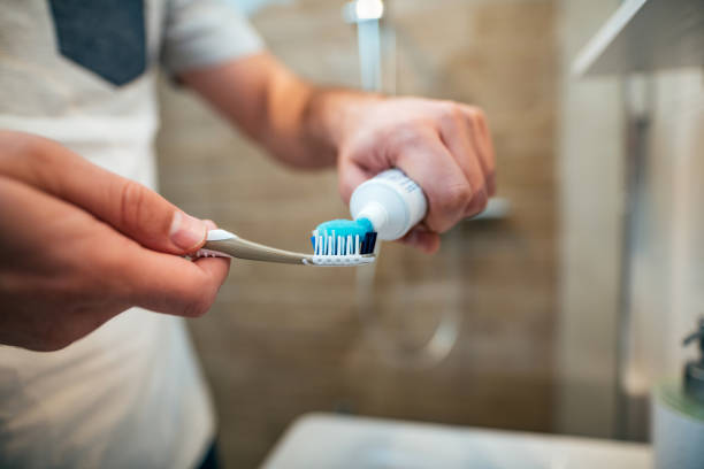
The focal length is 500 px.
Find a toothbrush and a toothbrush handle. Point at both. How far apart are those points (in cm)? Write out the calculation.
Toothbrush: at (318, 258), depth ≈ 21.8 cm
Toothbrush handle: at (255, 251), depth ≈ 21.2 cm
Difference in the image plane ≈ 2.6 cm
Depth difference = 21.8 − 21.2 = 0.6 cm
Distance = √(difference in the image plane² + depth difference²) = √(2.6² + 0.6²) = 2.7 cm
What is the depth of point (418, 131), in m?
0.256
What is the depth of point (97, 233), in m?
0.166
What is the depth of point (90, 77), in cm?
31.2
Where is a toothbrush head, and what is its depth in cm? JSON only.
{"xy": [343, 243], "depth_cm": 22.7}
